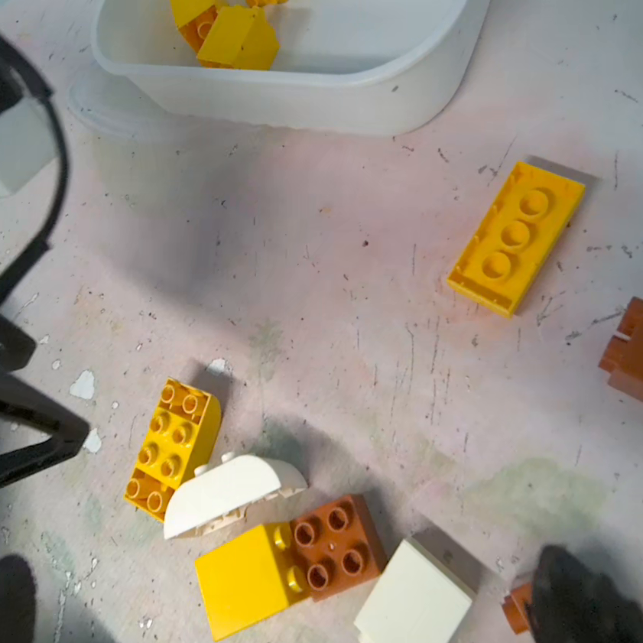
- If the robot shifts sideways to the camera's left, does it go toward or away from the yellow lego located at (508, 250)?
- away from
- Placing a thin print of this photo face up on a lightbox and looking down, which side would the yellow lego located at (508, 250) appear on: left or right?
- right
